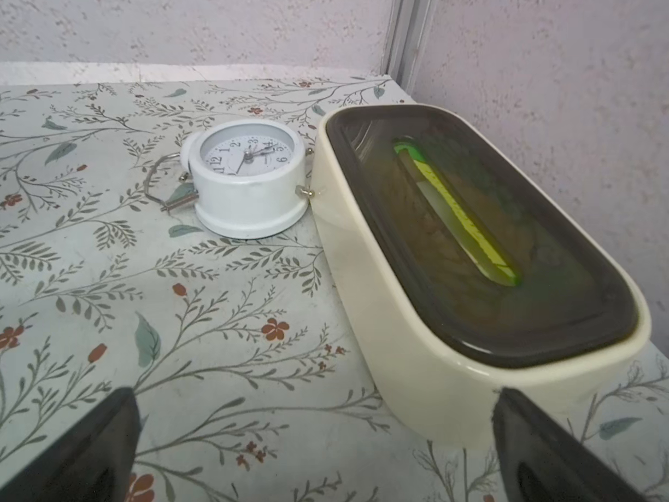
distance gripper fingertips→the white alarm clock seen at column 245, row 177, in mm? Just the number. 159
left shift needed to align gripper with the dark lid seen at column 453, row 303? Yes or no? No
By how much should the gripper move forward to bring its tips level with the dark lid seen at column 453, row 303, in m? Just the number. 0.058
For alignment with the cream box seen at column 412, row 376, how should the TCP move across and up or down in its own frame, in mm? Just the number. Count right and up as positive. [39, -42]
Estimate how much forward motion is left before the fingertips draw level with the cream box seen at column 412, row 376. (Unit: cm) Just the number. 4.5
